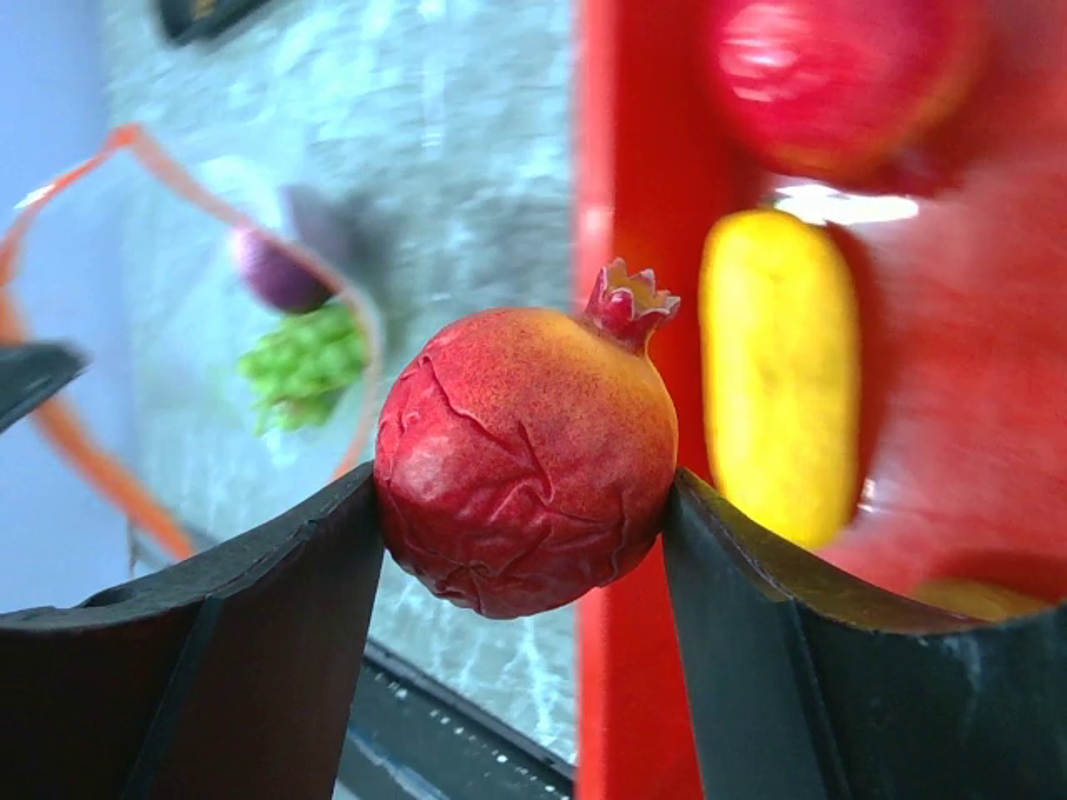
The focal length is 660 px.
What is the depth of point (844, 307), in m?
0.21
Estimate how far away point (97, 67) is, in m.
0.68
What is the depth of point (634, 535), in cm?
12.4
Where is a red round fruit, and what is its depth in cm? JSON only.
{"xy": [527, 450], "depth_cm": 11.6}
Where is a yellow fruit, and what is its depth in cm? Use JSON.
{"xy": [779, 325], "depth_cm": 21.3}
